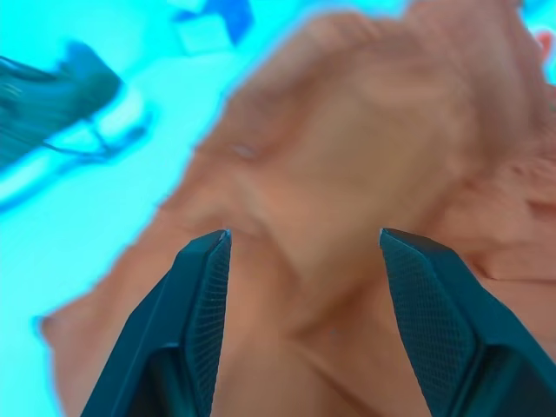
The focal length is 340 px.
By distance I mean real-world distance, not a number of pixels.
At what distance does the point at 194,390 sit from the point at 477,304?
0.057 m

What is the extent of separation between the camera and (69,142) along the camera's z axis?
0.381m

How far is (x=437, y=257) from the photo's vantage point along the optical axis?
0.251 feet

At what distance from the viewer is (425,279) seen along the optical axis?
0.244 feet

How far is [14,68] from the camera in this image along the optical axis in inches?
13.78

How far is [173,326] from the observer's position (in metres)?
0.062

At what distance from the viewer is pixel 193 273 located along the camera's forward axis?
0.240ft

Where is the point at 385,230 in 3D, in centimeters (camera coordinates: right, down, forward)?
(3.2, 0.6, 10.4)

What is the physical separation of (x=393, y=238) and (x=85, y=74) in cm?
40.9

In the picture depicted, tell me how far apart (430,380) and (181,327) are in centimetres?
5.4

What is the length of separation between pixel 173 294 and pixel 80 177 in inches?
14.91

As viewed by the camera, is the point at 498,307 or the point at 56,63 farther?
the point at 56,63

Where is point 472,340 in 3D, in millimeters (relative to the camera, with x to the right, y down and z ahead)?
(34, 23, 59)

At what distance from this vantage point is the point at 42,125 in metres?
0.361

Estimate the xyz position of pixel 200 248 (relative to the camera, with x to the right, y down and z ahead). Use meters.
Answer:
(-0.019, 0.009, 0.082)

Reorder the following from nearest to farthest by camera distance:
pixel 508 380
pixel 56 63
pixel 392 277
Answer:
pixel 508 380, pixel 392 277, pixel 56 63

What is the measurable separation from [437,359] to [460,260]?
0.023 meters

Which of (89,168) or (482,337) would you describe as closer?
(482,337)

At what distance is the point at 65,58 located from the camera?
0.371m

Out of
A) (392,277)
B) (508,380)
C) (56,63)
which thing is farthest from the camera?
(56,63)

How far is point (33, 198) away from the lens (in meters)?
0.376

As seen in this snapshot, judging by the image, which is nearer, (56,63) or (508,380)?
(508,380)

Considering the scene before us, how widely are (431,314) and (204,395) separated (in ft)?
0.166
